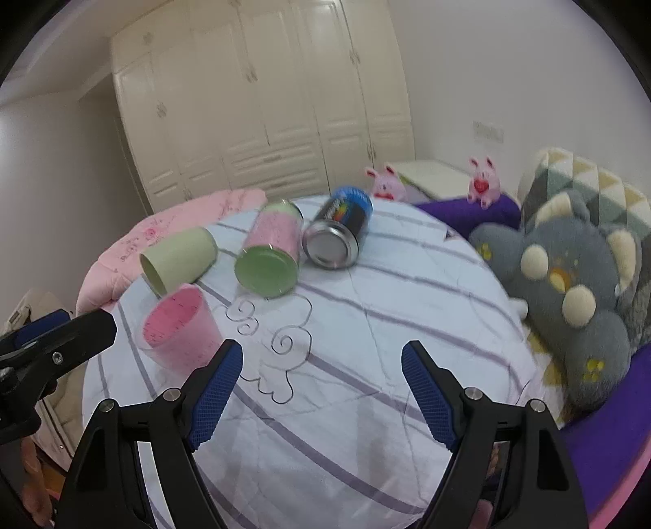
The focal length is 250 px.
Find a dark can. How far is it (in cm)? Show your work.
Location: (333, 237)
Opposite edges: (314, 219), (363, 235)
Size in the image = √((363 - 314)² + (235 - 219)²) = 52 px
Physical size ≈ 5.7 cm
Distance = focal length · physical size / size in the image = 250 · 5.7 / 52 = 27.4 cm
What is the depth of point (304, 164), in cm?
183.7
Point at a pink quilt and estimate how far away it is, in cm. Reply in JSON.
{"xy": [116, 269], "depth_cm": 79.0}
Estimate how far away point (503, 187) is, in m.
0.946
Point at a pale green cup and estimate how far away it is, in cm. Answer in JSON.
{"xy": [182, 258], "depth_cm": 29.2}
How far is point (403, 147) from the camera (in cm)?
181.1
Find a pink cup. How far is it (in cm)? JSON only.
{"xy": [179, 337], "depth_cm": 14.7}
